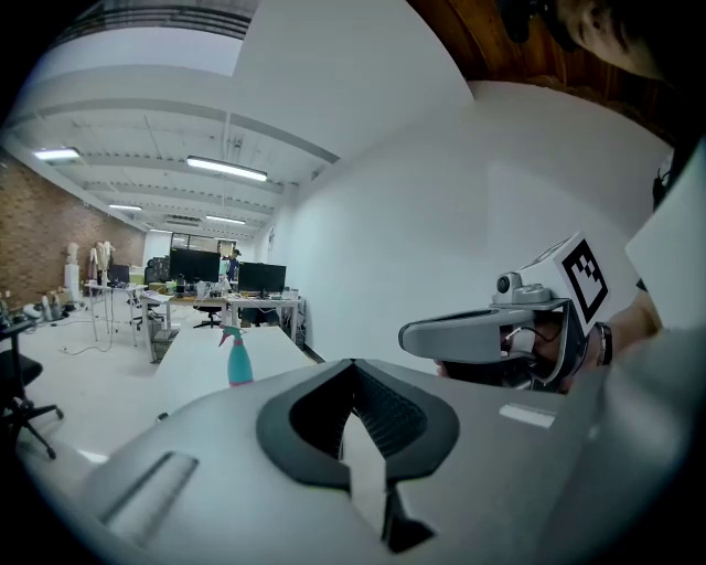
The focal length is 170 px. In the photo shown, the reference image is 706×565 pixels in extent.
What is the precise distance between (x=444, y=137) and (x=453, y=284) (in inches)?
40.62

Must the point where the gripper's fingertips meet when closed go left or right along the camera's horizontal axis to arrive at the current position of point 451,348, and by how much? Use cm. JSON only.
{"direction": "right", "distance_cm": 6.3}

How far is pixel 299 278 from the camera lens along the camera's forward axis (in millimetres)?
2416

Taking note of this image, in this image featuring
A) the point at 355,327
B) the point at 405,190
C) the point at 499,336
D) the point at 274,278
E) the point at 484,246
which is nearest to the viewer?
the point at 499,336

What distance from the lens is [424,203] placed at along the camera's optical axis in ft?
3.332

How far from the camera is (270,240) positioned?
331.9cm

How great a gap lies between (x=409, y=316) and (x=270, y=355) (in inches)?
33.52

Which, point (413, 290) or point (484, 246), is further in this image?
point (413, 290)

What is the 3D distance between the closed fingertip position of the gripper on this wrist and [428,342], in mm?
50

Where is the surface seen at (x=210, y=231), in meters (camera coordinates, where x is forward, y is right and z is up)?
(4.814, -5.102, 1.722)

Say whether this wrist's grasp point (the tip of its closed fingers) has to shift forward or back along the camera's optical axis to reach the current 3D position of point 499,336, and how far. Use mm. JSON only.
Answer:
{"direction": "back", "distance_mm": 22}

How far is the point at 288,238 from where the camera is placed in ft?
9.759

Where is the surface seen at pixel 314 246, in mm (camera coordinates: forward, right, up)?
(2122, -482, 422)

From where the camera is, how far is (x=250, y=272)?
1.854 meters

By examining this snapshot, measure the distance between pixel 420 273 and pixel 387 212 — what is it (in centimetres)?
56.4

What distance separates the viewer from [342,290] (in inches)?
64.04

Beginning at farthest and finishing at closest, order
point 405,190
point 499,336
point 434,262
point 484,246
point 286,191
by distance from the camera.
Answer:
point 286,191
point 405,190
point 434,262
point 484,246
point 499,336

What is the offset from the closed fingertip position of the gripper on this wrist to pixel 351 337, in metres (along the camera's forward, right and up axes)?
(1.375, -0.014, -0.483)

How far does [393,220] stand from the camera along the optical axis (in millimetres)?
1210

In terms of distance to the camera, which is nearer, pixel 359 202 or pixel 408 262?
pixel 408 262

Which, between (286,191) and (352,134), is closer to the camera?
(352,134)

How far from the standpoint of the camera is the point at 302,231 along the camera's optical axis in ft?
8.123

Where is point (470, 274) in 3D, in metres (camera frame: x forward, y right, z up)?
(0.791, 0.641, 0.025)

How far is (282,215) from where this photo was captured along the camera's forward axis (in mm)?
2894

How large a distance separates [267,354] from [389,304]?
861 millimetres

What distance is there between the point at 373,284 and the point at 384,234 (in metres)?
0.404

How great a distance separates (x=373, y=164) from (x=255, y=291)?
1945mm
